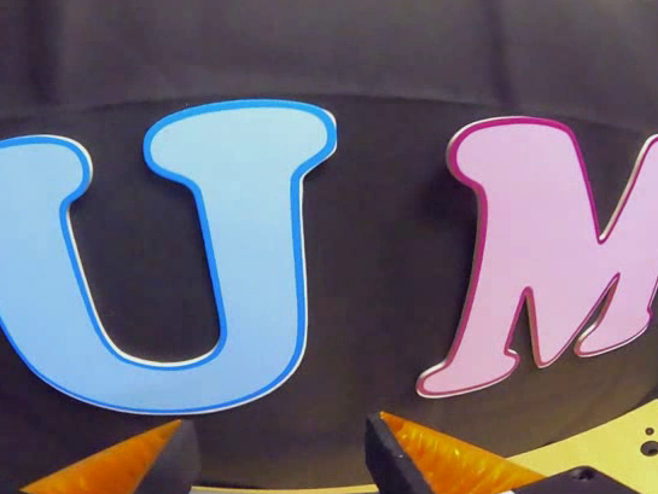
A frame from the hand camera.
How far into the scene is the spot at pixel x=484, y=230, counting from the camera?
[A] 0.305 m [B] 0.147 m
A
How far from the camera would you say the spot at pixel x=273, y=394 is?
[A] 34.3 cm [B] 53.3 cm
A
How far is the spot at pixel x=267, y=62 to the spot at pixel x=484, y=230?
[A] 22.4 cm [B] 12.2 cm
A
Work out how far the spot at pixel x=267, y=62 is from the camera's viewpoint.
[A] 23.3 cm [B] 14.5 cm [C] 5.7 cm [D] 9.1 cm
A
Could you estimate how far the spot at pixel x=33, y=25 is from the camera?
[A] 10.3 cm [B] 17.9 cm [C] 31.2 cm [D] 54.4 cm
B
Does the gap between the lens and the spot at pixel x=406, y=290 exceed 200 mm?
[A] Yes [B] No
A
